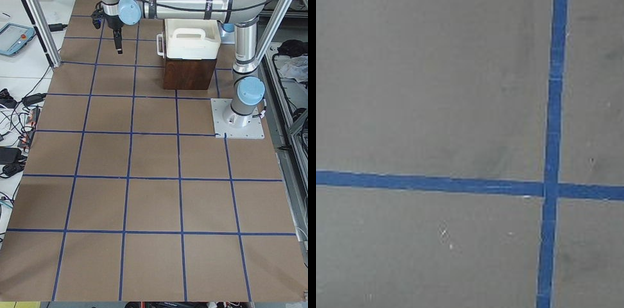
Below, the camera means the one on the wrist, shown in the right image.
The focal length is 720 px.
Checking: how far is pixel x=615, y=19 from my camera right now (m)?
About 0.501 m.
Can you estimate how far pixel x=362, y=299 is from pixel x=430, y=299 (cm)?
About 4.8 cm.
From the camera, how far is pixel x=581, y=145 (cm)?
49.9 cm or so.
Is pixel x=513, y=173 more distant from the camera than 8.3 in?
Yes.
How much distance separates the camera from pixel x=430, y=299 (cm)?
49.7 cm from the camera.
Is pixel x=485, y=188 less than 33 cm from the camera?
No.
